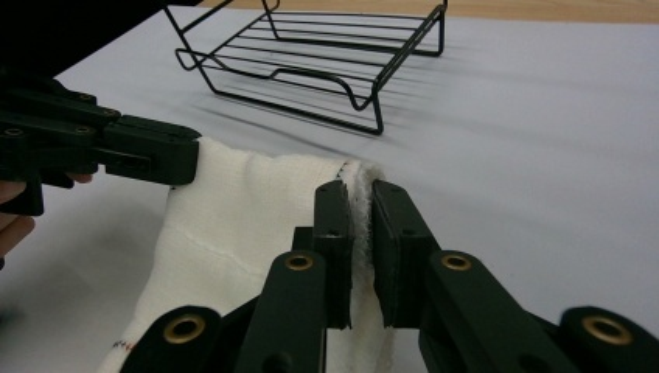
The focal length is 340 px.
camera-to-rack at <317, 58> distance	34.1cm
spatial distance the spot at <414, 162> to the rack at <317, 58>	18.0cm
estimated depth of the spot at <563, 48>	25.7cm
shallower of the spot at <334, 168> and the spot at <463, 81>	the spot at <334, 168>
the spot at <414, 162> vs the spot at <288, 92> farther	the spot at <288, 92>
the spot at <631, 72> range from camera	22.4cm
